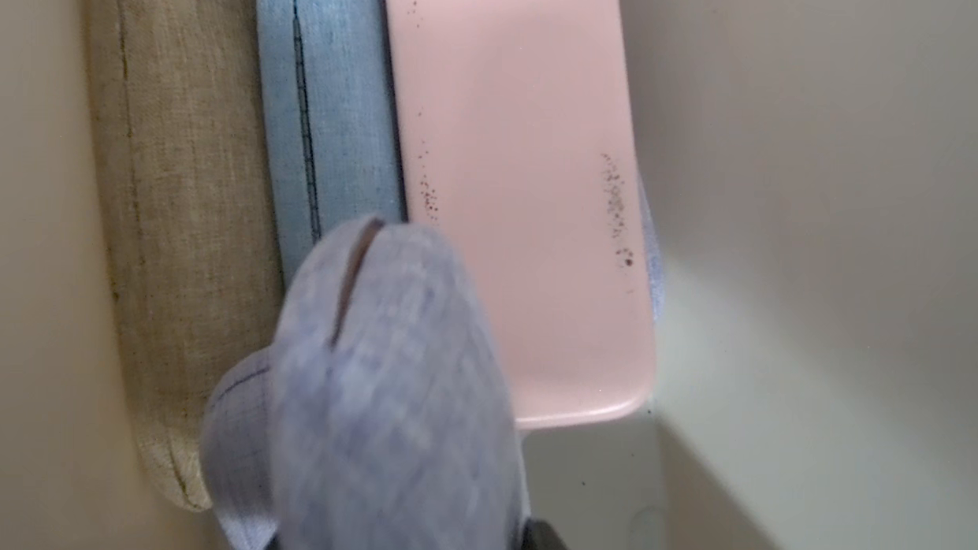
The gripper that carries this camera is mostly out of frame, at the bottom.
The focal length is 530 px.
fingertips to the lilac fabric case located at (x=391, y=383) under 22 millimetres?
(A) No
(B) Yes
A
Horizontal alignment with the pink case located at (x=505, y=96) requires moving which way, left or right?
(A) left
(B) right
B
Tell me the gap between the fingertips and the blue case located at (x=325, y=56).
(A) 432 millimetres
(B) 222 millimetres
(C) 114 millimetres
C
how far do I still have to push forward to be even with the tan case located at (x=178, y=176)
(A) 66 millimetres
(B) 22 millimetres
(C) 38 millimetres
A
How far should you strafe to line up with the tan case located at (x=178, y=176)?
(A) right: 64 millimetres
(B) left: 64 millimetres
B
how much further does the gripper need to advance to be level with the pink case located at (x=505, y=96)
(A) 183 millimetres
(B) 355 millimetres
(C) 94 millimetres
(D) 690 millimetres
C
